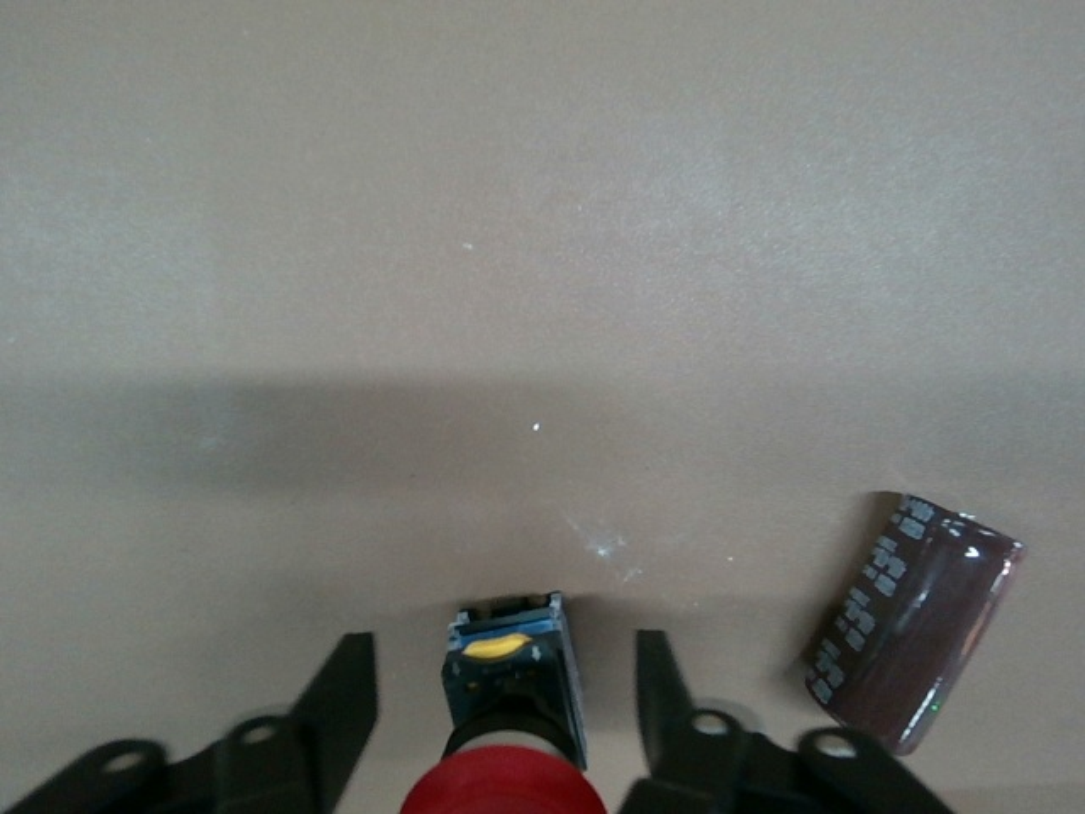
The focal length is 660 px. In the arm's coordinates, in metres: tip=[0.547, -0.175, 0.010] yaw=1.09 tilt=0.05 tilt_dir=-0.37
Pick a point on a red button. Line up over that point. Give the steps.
Red button: at (500, 784)
Spot straight below the gripper: (506, 662)
Gap right in the image ≈ 0.003 m
Gap up in the image ≈ 0.008 m (measured parallel to the ground, though from here the point appears below the landing spot)
Image right, in the arm's axes = (cos(yaw), sin(yaw)) = (cos(1.09), sin(1.09)) = (0.462, 0.887)
Image up, in the arm's axes = (-sin(yaw), cos(yaw)) = (-0.887, 0.462)
Move = gap right * image right + gap up * image up = 0.003 * (0.462, 0.887) + 0.008 * (-0.887, 0.462) = (-0.006, 0.006) m
Target = tip + move = (0.547, -0.175) + (-0.006, 0.006) = (0.541, -0.169) m
Length of the move = sqrt((-0.006)^2 + 0.006^2) = 0.008 m
Lined up before the move (within 0.02 m)? 0.008 < 0.02, so yes
